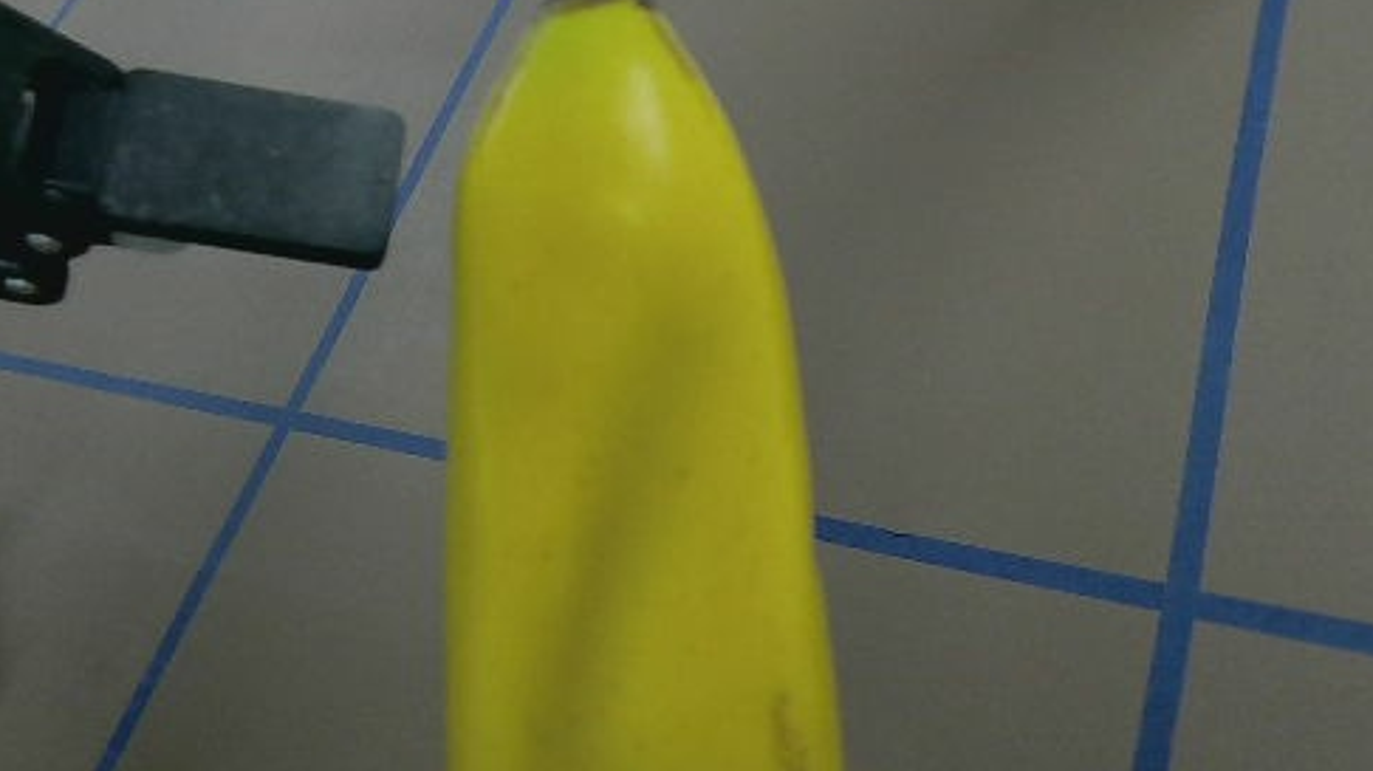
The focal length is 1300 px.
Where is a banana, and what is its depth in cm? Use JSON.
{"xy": [645, 758], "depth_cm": 12.4}
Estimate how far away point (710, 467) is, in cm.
13.0
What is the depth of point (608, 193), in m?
0.134
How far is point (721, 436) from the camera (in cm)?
13.1
